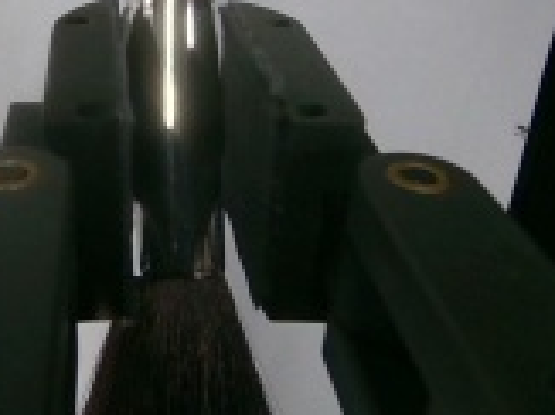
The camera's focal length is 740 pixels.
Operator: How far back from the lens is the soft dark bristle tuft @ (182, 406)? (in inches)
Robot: About 3.7 in from the camera.
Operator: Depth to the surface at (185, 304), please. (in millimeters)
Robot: Estimated at 97 mm.
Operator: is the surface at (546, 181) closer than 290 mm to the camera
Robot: Yep.
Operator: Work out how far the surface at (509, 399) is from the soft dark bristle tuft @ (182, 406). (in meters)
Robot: It's about 0.046 m.
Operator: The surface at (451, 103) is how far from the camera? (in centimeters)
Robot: I'd estimate 20.0 cm.
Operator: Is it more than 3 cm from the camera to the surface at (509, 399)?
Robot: Yep.
